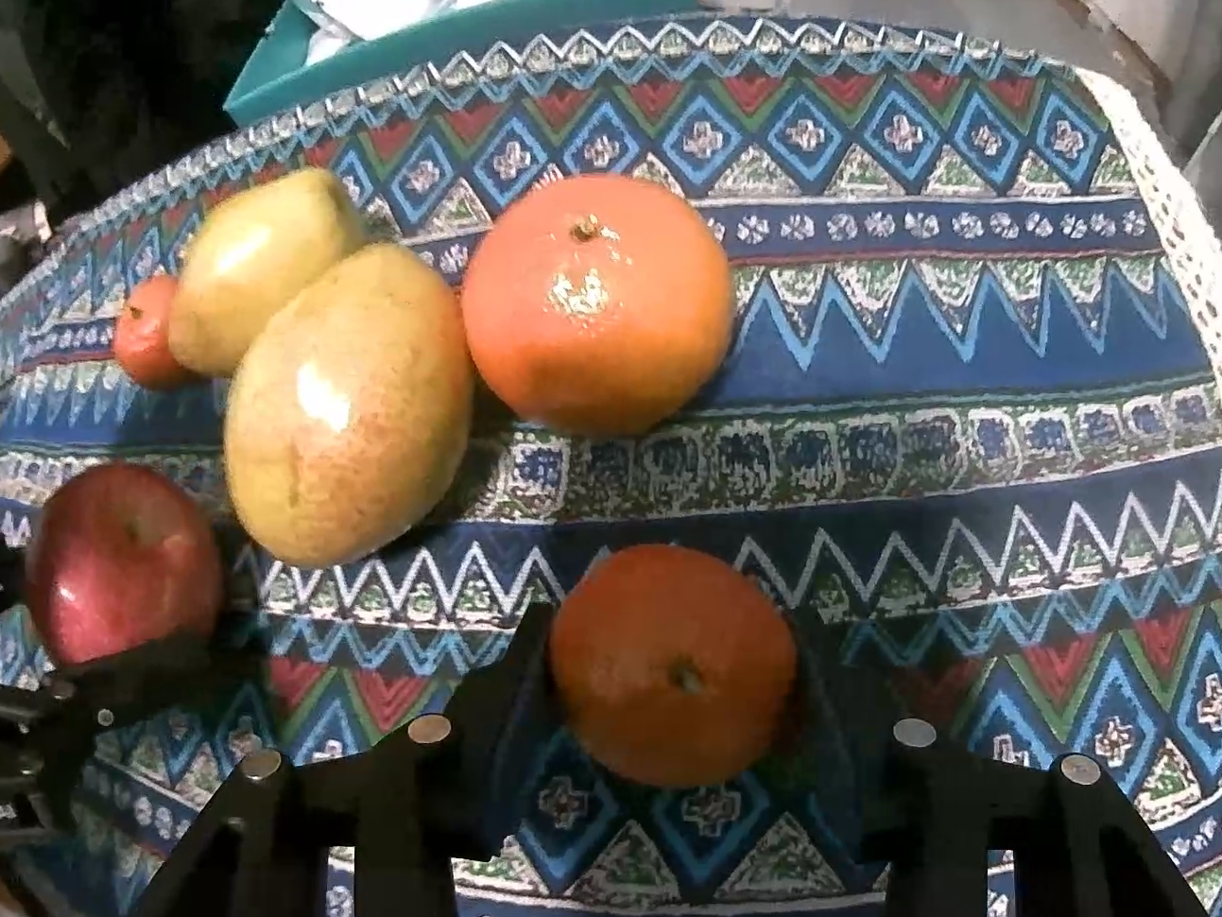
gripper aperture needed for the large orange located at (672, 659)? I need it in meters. around 0.042 meters
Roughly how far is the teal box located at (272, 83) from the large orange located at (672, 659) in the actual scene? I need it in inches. around 17.5 inches
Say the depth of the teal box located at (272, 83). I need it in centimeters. around 26.3 centimeters
